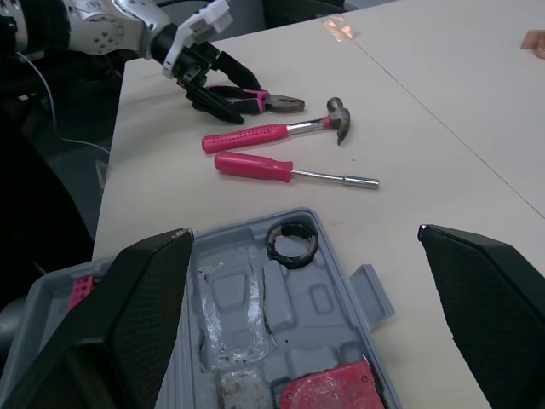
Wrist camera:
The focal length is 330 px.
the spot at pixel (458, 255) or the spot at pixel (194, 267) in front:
the spot at pixel (458, 255)
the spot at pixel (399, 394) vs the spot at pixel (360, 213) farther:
the spot at pixel (360, 213)
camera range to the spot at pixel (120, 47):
398 mm
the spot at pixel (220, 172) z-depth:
387 mm
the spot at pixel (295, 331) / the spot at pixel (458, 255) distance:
180 mm
